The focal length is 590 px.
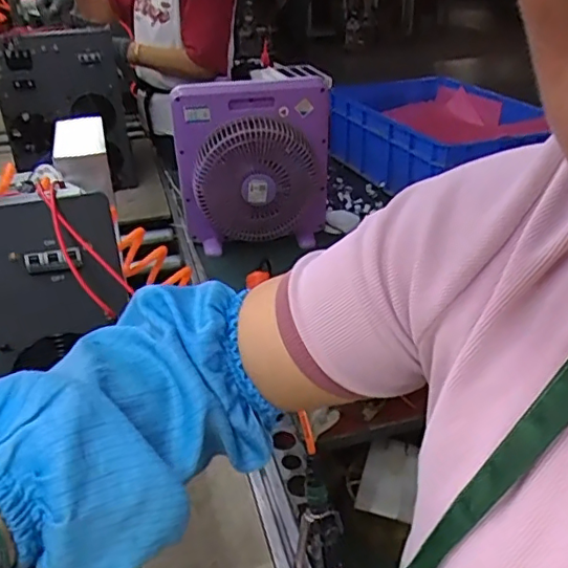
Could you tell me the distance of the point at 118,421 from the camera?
27.3 centimetres

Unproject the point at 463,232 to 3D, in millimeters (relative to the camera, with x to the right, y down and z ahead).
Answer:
(77, -22, 252)

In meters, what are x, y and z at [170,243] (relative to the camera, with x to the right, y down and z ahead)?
(-0.275, -0.098, 1.427)

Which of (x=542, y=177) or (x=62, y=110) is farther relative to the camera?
(x=62, y=110)

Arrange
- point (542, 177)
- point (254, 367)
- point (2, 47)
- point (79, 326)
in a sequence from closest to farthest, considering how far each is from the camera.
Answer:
point (542, 177), point (254, 367), point (79, 326), point (2, 47)

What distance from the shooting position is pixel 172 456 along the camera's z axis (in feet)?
1.016

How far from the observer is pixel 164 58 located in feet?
5.269

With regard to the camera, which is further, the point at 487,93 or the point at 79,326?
the point at 487,93

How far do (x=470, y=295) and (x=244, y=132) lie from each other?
941mm

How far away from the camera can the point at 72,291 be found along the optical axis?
0.621 metres

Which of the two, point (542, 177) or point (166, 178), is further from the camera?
point (166, 178)

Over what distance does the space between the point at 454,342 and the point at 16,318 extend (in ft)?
1.638

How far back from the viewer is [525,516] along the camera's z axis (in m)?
0.208

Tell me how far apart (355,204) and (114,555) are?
4.077ft

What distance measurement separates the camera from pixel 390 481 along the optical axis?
1424mm

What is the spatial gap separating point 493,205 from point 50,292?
1.623ft

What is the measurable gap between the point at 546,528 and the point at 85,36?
1.535 meters

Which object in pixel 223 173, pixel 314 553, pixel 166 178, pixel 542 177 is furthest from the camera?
pixel 166 178

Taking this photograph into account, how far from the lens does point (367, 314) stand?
0.289 m

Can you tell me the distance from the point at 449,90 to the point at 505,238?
1.706m

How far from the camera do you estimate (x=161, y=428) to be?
1.023 ft

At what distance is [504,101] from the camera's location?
1.634 m

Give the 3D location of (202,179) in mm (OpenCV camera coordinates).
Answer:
(-161, -207, 1167)
